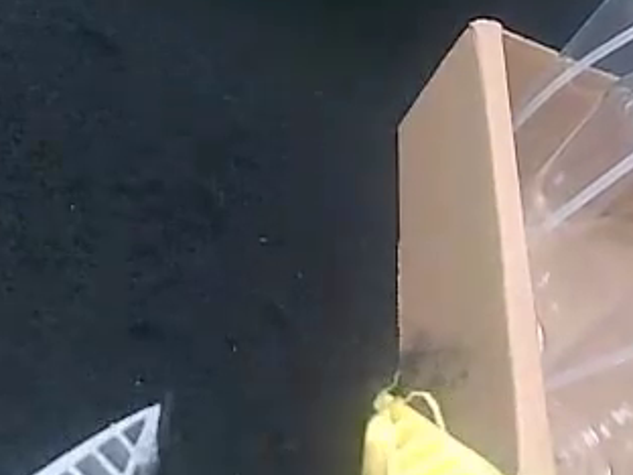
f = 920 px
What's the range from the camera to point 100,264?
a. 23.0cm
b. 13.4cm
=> a.
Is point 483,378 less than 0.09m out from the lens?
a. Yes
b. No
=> b.
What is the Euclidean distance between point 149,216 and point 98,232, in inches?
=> 0.6in
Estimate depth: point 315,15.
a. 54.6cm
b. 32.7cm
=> b.
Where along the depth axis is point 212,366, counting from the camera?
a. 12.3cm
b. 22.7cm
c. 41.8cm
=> b.
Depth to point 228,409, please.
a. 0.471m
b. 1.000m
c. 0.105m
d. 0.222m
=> d.
